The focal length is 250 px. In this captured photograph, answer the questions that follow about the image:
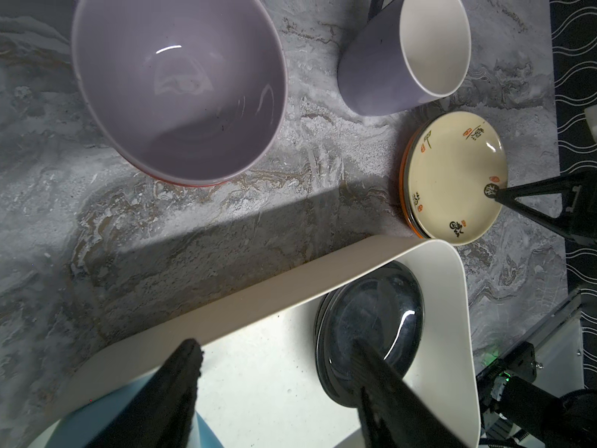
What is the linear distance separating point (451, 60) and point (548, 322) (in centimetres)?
54.3

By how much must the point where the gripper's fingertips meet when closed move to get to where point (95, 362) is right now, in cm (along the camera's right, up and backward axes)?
(-13.1, -4.4, -7.1)

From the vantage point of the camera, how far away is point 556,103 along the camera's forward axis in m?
0.518

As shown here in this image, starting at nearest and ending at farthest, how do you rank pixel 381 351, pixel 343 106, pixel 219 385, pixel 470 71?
pixel 219 385, pixel 343 106, pixel 381 351, pixel 470 71

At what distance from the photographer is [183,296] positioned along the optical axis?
0.714ft

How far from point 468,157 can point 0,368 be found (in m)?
0.506

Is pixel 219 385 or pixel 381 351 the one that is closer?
pixel 219 385

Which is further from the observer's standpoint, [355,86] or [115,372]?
[355,86]

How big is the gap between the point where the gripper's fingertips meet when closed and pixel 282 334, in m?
0.180

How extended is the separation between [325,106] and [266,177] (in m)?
0.098

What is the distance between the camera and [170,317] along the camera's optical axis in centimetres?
21.5

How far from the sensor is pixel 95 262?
0.184 metres

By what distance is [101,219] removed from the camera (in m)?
0.183

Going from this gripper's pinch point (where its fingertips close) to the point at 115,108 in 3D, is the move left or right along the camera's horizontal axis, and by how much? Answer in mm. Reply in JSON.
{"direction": "left", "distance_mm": 96}

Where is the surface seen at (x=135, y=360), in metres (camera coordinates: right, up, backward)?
(-0.104, -0.081, -0.156)

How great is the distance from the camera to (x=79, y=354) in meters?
0.186

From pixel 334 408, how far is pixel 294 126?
301mm

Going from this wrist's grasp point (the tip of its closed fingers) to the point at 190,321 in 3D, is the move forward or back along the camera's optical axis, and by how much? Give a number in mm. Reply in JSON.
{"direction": "forward", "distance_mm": 94}

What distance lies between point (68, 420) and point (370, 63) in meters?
0.304

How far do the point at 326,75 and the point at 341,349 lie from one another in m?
0.270

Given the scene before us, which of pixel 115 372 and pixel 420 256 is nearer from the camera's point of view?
pixel 115 372

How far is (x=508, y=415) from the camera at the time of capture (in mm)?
433

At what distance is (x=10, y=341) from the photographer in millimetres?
166

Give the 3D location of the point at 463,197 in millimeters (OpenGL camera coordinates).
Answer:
(220, 35, -358)

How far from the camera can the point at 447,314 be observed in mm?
296

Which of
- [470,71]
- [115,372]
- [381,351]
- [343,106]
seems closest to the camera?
[115,372]

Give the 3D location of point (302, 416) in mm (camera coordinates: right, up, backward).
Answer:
(3, -196, -287)
